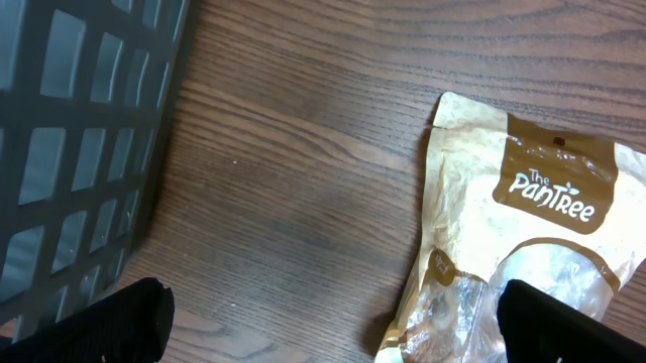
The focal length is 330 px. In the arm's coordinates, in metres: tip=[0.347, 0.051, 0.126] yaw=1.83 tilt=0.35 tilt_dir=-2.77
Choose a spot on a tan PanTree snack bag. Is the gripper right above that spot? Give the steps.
Tan PanTree snack bag: at (535, 211)
Where the gripper would land: (330, 211)
Gap right in the image: about 0.124 m
Gap up in the image: about 0.007 m
Image right, in the arm's axes = (cos(yaw), sin(yaw)) = (cos(1.83), sin(1.83)) = (-0.256, 0.967)
Image up, in the arm's axes = (-sin(yaw), cos(yaw)) = (-0.967, -0.256)
Move = gap right * image right + gap up * image up = 0.124 * (-0.256, 0.967) + 0.007 * (-0.967, -0.256) = (-0.039, 0.118) m
Goal = tip + move = (0.347, 0.051) + (-0.039, 0.118) = (0.308, 0.169) m
Length of the move = sqrt((-0.039)^2 + 0.118^2) = 0.124 m
Lined up (within 0.02 m)? 0.124 >= 0.02, so no
